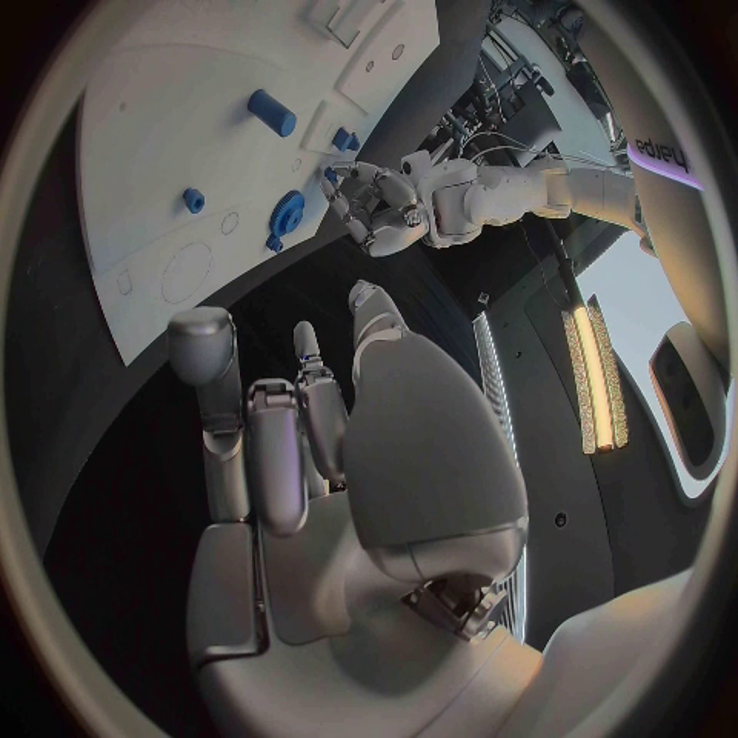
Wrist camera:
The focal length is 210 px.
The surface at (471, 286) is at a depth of 2.95 meters.
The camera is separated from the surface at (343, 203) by 0.26 meters.
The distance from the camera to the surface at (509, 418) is 1.85 meters.
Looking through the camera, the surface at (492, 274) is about 2.74 meters away.
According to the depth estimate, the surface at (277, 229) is 0.25 meters from the camera.
